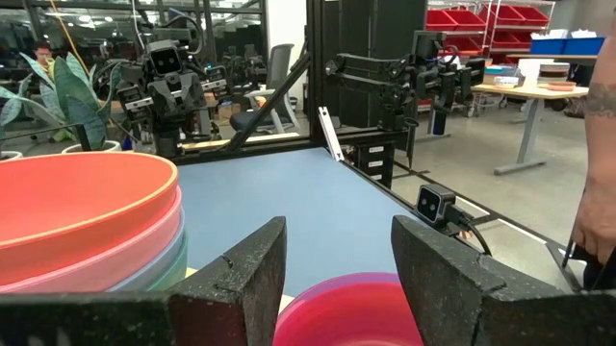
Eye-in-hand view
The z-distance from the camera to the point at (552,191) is 2.441 meters.
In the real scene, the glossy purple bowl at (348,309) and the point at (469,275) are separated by 0.129 meters, point to point.
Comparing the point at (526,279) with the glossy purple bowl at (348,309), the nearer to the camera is the point at (526,279).
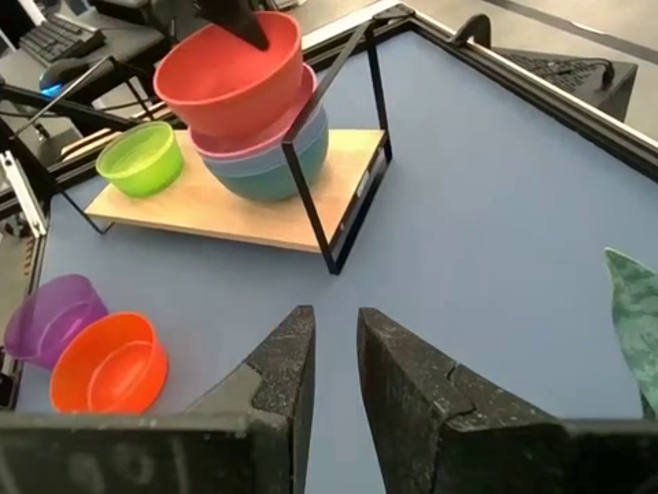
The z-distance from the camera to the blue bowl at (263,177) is 0.443 meters.
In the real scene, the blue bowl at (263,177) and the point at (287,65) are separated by 0.113 meters, point to point.
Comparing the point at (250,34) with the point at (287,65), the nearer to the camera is the point at (287,65).
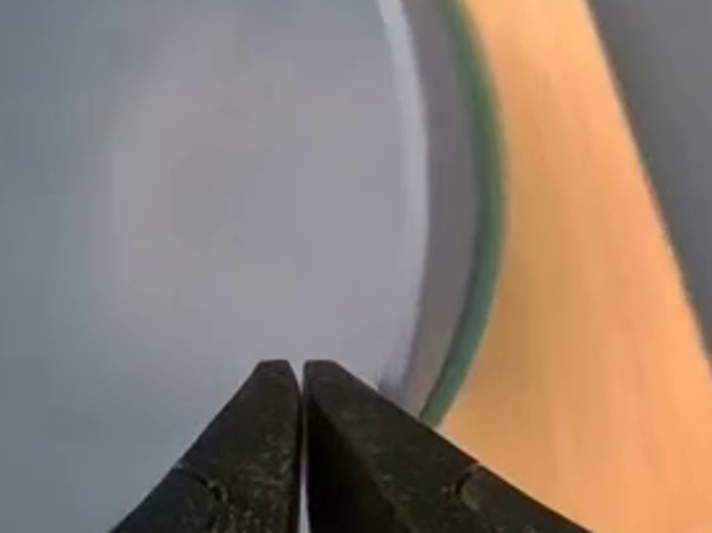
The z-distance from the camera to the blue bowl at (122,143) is 0.174 meters.
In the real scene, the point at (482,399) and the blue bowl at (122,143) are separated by 0.093 meters, point to point.
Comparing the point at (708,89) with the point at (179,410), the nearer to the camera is the point at (179,410).
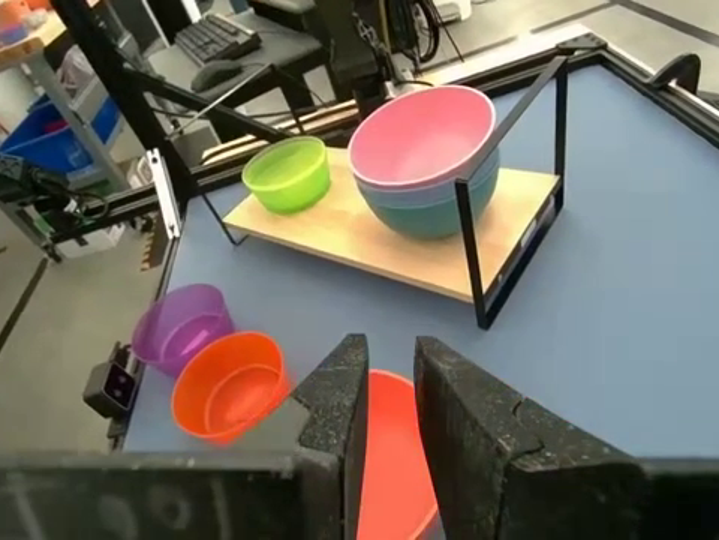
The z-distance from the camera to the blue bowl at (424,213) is 0.454 meters.
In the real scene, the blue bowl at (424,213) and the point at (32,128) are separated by 2.834 meters, point to point.
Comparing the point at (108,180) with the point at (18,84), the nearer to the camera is the point at (108,180).
